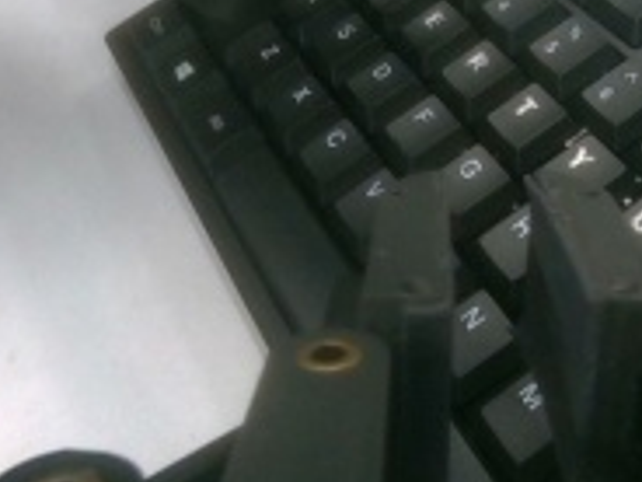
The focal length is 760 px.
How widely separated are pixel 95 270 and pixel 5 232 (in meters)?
0.036

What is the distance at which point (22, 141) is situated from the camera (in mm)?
243

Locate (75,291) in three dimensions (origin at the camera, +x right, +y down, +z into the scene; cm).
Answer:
(-6.3, 1.3, 20.8)

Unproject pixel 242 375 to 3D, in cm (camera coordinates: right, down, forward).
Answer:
(-1.7, 3.0, 17.9)

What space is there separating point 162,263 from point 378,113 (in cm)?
6.9

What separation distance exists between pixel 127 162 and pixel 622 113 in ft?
0.454

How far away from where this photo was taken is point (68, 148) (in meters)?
0.235

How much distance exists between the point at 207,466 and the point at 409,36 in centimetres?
13.9

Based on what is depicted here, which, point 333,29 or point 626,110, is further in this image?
point 333,29

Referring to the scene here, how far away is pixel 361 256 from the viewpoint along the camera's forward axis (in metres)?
0.162

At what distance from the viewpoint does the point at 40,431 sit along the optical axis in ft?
0.626

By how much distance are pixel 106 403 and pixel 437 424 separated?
0.426ft

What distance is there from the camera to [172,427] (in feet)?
0.586

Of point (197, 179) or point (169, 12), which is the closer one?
point (197, 179)

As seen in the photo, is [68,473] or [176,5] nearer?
[68,473]

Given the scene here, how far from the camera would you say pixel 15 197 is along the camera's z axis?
23.2 cm

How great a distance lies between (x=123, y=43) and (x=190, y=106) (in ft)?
0.141

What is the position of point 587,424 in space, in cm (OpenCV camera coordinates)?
(2.7, 1.9, 7.6)

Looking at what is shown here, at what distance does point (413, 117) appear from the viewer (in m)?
0.172

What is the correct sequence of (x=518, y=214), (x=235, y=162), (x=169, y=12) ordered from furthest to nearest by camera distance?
(x=169, y=12) > (x=235, y=162) > (x=518, y=214)

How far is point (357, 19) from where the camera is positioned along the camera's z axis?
19.3 cm

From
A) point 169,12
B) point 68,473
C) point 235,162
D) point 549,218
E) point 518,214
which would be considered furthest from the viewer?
point 169,12

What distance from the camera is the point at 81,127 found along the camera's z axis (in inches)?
9.34
